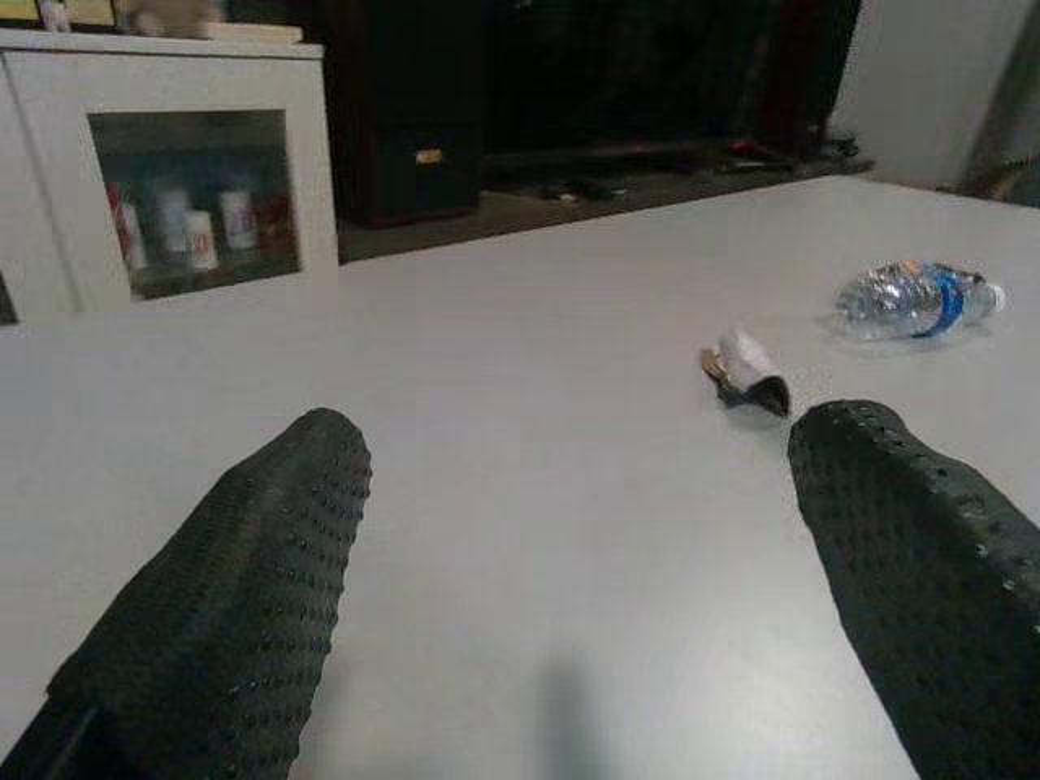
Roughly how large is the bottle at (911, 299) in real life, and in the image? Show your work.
Actual size ≈ 12.2 cm
Opposite edges: (838, 304), (1005, 294)
Size in pixels = √((1005 - 838)² + (304 - 294)²) = 167 px
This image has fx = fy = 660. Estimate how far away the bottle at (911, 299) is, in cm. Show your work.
Depth = focal length · actual size / size in pixels = 660 · 12.2 / 167 = 48.2 cm
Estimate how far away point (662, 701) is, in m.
0.216
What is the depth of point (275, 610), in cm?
6.7
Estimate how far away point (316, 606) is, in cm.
7.8
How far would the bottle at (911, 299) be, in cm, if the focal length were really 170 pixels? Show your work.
Depth = focal length · actual size / size in pixels = 170 · 12.2 / 167 = 12.4 cm
